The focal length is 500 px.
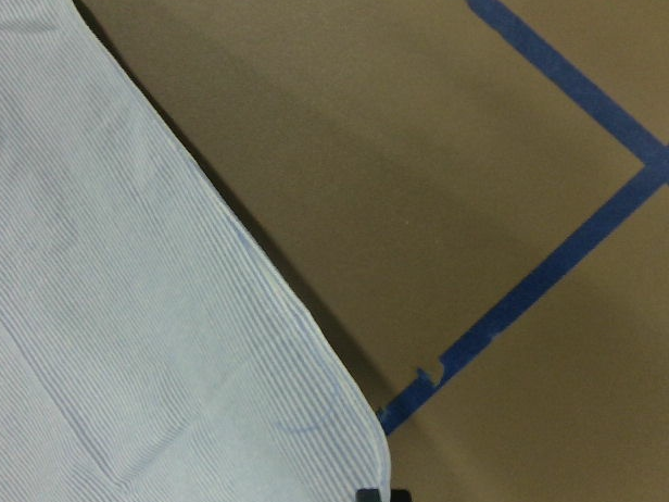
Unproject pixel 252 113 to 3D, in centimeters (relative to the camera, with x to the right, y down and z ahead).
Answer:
(-3.8, -6.4, 23.5)

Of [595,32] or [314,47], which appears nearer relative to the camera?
[595,32]

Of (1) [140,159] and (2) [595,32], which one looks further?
(1) [140,159]

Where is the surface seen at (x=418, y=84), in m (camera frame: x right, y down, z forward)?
(0.037, -0.072, 0.217)

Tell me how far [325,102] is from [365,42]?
3.1 cm

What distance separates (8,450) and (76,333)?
0.07 meters

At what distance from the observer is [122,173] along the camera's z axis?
0.25 m

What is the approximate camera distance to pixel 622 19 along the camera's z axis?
0.648 feet

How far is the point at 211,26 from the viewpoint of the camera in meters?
0.24

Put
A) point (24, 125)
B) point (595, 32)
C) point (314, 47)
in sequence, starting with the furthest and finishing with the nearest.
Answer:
point (24, 125) → point (314, 47) → point (595, 32)

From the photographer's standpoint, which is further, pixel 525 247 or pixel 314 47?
pixel 314 47

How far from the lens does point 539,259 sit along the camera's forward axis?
20.6 cm

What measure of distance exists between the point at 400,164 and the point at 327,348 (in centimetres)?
8.5

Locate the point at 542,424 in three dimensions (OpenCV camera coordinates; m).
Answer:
(0.086, 0.072, 0.207)

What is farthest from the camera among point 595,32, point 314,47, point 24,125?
point 24,125

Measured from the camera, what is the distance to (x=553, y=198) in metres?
0.20

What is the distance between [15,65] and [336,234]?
0.20 metres

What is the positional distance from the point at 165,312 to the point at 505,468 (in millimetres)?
164

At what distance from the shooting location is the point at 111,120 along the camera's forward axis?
0.819ft

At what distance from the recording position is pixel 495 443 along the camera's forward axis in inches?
8.31

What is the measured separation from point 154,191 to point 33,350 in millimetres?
102

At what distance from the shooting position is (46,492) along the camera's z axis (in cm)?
24.9

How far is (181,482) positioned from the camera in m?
0.22
